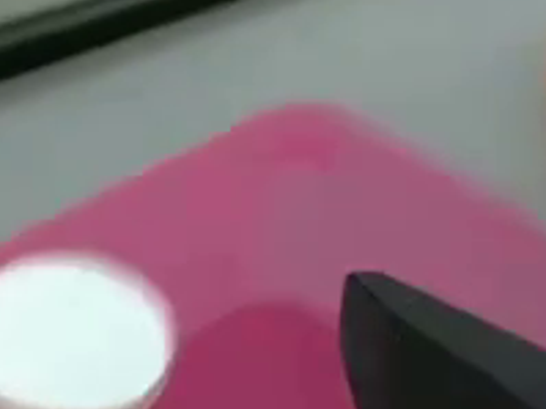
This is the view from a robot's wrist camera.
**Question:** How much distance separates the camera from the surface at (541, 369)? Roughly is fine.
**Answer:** About 0.09 metres.

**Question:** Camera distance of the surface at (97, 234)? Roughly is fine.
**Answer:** About 0.22 metres.

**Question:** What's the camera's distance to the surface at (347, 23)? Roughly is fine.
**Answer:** About 0.45 metres.

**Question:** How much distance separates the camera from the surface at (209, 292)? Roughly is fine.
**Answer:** About 0.28 metres.

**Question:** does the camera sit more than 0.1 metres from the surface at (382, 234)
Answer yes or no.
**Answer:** Yes.

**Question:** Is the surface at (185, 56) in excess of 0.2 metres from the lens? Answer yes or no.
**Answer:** Yes.

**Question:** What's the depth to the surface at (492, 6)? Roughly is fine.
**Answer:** About 0.49 metres.

